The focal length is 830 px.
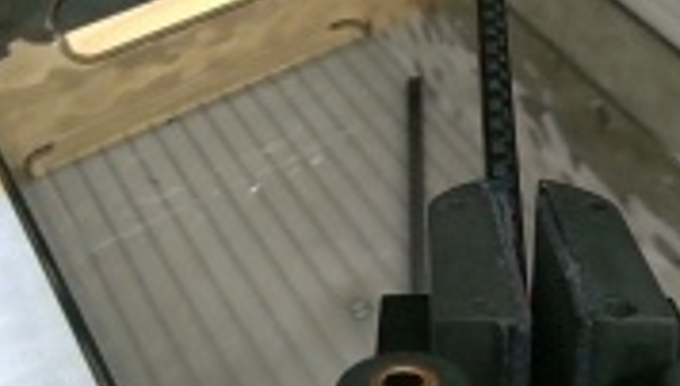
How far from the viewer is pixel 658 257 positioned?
9.48 inches

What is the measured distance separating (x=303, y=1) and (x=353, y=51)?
0.03m

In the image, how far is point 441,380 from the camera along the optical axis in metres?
0.07

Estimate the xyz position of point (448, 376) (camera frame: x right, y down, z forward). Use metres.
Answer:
(0.010, 0.016, 0.072)

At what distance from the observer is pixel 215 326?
0.913 ft

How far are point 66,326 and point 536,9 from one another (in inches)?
7.58

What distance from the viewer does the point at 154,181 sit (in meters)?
0.32

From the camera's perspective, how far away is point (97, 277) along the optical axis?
0.964 ft

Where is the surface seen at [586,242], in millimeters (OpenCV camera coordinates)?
(27, 5, 88)

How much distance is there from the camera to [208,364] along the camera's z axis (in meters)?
0.27

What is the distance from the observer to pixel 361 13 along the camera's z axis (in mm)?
355

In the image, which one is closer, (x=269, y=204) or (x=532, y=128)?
(x=532, y=128)

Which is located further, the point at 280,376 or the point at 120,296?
the point at 120,296

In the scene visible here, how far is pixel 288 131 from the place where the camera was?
0.33m

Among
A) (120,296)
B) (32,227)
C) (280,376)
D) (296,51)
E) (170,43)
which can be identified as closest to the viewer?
(32,227)

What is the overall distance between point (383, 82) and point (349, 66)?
0.02m

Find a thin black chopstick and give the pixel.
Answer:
(487,9)

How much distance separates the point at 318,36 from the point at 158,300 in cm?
13.3
